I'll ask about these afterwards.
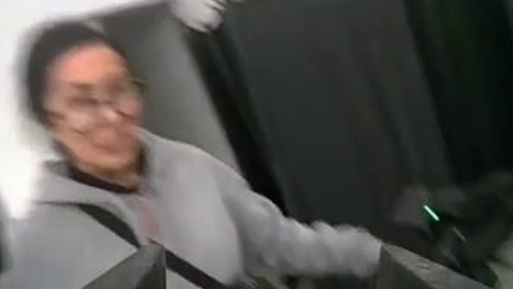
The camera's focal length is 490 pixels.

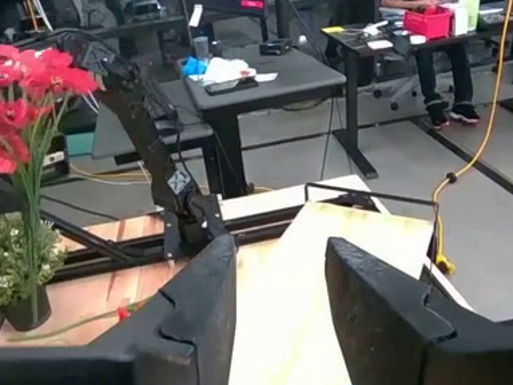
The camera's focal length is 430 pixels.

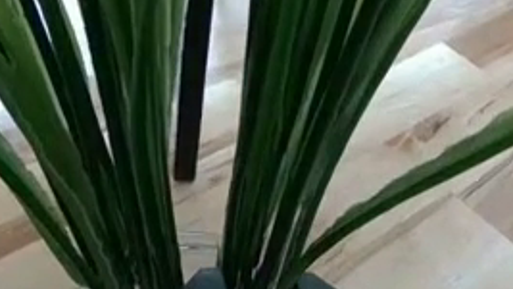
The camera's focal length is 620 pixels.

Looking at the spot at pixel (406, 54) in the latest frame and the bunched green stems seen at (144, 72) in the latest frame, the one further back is the spot at pixel (406, 54) in the latest frame.
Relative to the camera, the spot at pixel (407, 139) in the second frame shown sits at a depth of 3.3 m.
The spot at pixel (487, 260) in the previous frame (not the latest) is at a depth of 2.1 m.
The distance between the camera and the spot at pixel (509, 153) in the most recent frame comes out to 0.4 m.
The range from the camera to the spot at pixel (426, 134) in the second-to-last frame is 3.3 m.
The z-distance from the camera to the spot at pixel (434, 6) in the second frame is 2.5 m.
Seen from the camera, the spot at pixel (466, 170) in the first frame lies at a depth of 2.9 m.
